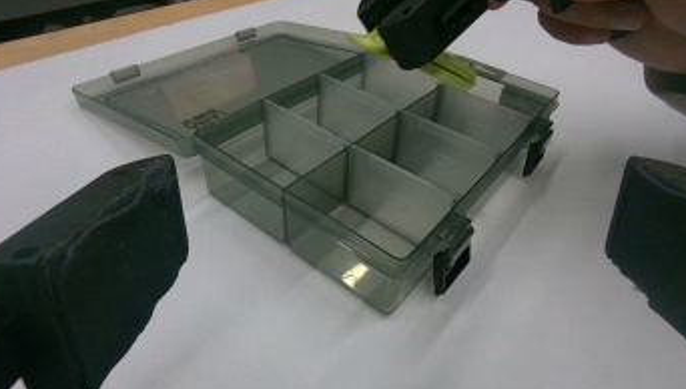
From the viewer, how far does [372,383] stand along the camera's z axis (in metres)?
0.174

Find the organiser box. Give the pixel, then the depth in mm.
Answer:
(341, 161), 224 mm

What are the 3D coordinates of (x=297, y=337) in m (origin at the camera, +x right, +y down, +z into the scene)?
(-0.019, 0.061, 0.188)

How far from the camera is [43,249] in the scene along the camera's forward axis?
60 mm

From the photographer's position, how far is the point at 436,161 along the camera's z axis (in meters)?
0.256

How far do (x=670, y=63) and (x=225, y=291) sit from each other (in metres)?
0.247

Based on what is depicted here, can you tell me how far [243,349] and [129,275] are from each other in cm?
12.1

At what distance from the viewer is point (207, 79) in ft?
1.153

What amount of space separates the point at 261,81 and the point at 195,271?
7.54 inches

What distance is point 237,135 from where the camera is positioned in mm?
246

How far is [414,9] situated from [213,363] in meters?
0.155

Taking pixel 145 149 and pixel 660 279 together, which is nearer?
pixel 660 279

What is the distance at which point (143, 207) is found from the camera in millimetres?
74

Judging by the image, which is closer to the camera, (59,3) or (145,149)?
(145,149)

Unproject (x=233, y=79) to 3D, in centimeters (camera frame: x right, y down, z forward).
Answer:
(-8.8, -9.3, 35.5)

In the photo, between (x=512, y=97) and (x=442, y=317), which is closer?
(x=442, y=317)

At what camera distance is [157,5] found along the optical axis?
5.623 ft

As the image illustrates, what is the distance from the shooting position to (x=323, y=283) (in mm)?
209
